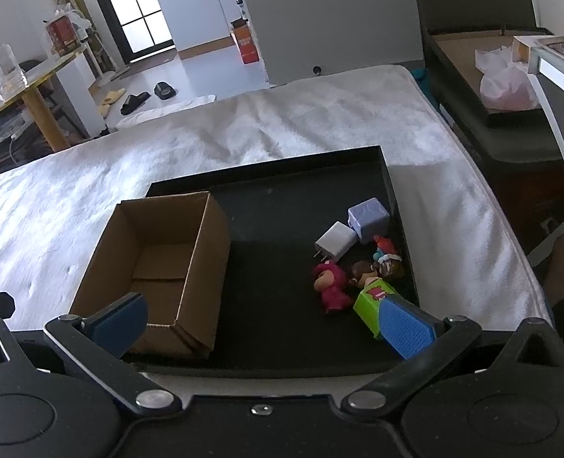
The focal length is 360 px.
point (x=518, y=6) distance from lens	659 millimetres
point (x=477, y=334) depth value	77 millimetres
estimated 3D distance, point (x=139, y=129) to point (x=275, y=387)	742 millimetres
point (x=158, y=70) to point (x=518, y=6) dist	2569 millimetres
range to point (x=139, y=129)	842 millimetres
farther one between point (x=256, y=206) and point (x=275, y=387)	Point (x=256, y=206)
